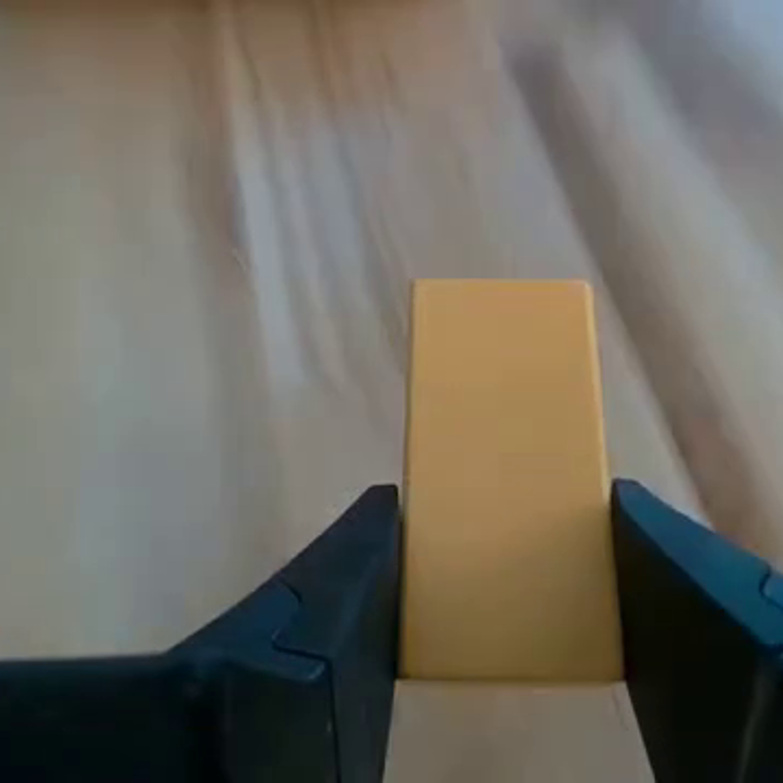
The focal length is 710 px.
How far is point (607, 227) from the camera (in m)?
0.20
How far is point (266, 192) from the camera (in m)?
0.20
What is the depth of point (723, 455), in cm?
16.3
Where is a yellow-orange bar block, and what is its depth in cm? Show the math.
Pixel: (503, 436)
Edge pixels: (512, 281), (512, 681)
Size in the image = 681 - 281 = 400 px
True size ~ 6.3 cm
Depth = focal length * true size / size in the image = 710 * 6.3 / 400 = 11.2 cm
